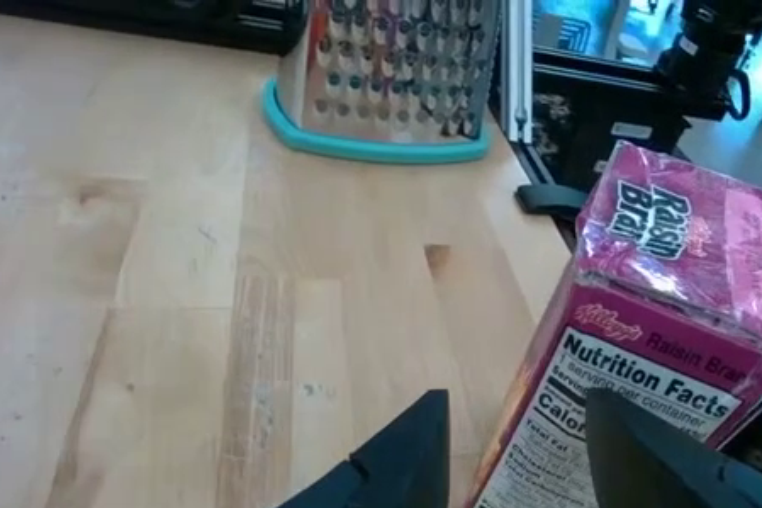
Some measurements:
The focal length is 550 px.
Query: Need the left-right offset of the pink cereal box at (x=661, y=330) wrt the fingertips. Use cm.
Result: 2.6 cm to the right
